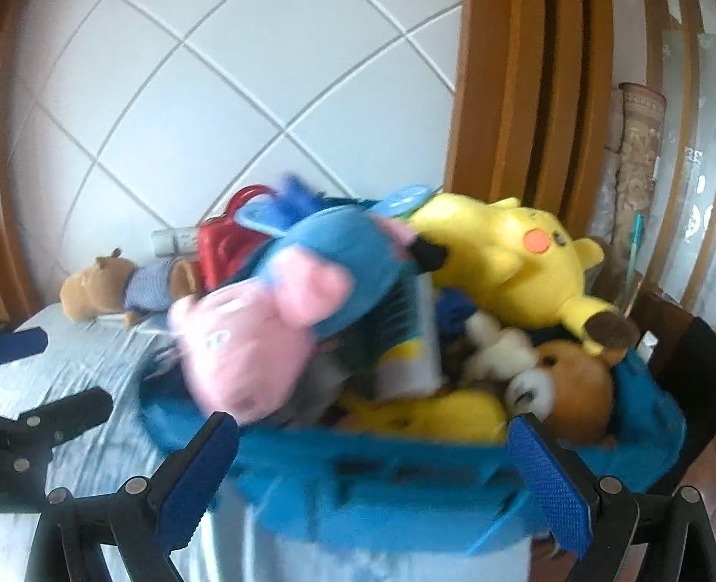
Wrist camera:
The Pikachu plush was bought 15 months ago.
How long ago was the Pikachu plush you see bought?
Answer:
The Pikachu plush was bought 15 months ago.
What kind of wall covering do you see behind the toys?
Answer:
White tiles laid diagonally
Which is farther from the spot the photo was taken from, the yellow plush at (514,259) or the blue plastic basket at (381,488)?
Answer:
For the yellow plush at (514,259) versus the blue plastic basket at (381,488), the deeper object is the yellow plush.
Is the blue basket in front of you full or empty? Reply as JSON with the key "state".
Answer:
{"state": "full"}
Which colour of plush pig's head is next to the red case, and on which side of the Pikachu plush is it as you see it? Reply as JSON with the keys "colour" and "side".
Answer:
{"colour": "pink", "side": "left"}
